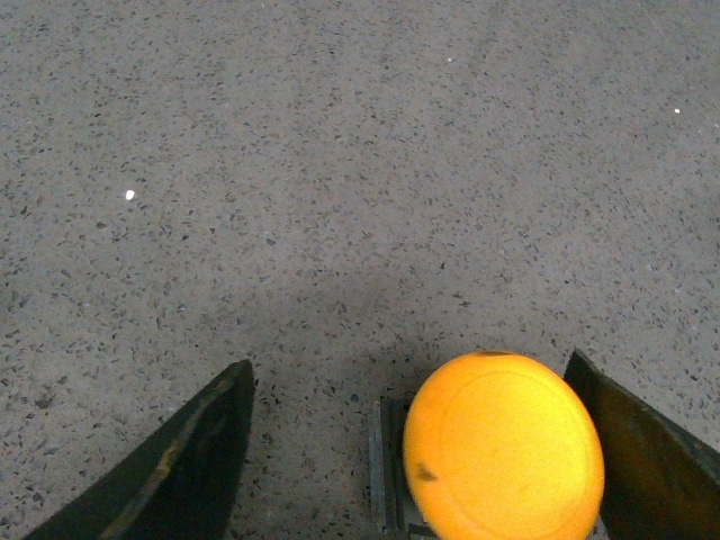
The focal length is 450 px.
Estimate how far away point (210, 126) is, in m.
0.193
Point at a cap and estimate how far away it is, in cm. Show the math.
Location: (502, 446)
Opposite edges: (403, 445), (600, 445)
Size in pixels = 600 - 403 = 197 px
Real size ≈ 3.6 cm
Distance = focal length * real size / size in pixels = 450 * 3.6 / 197 = 8.2 cm
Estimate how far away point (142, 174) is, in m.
0.175
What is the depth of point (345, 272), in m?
0.170
